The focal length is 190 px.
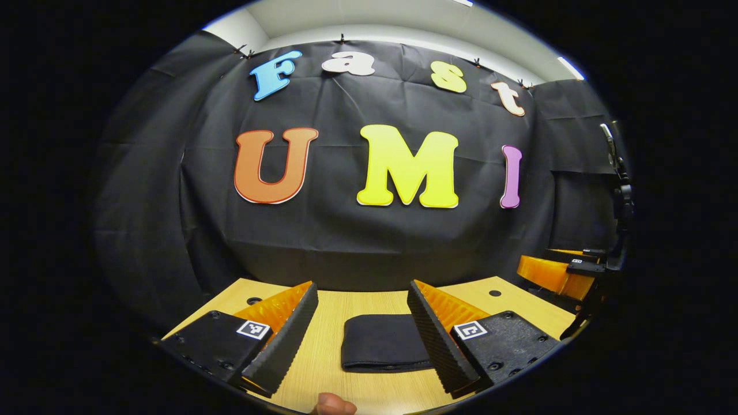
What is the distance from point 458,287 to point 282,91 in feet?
3.601

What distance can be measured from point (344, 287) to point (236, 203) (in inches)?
19.00

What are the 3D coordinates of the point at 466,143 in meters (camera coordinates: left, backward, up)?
(-0.362, -0.561, 0.281)

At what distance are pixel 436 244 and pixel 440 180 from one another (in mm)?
241

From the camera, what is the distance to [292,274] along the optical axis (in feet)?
1.775

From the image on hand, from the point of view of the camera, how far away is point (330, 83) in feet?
1.731

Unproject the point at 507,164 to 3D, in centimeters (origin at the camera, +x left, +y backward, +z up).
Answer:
(-55.7, -55.9, 21.1)

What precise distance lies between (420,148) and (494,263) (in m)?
0.619

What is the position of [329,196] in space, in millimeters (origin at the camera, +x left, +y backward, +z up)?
(110, -527, 47)

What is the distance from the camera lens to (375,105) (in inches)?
21.09

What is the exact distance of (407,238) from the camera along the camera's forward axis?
55.7 centimetres

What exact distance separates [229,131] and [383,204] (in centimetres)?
65.1

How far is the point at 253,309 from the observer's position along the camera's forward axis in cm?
8.0

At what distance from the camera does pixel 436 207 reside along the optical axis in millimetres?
563

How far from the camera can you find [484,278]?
641 millimetres

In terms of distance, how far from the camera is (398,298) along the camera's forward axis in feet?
1.798

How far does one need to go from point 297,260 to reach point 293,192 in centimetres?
24.0

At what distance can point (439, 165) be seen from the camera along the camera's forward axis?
1.813ft
